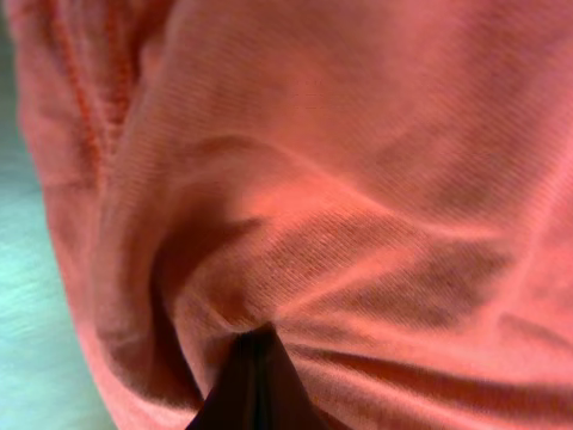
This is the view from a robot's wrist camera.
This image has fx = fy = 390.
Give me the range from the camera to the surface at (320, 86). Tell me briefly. The z-distance from the camera to the surface at (320, 86) is 7.6 centimeters.
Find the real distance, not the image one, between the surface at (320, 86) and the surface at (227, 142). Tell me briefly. As the crow flies, the surface at (320, 86) to the surface at (227, 142) is 2.2 centimeters.
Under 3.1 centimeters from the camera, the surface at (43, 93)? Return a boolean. False
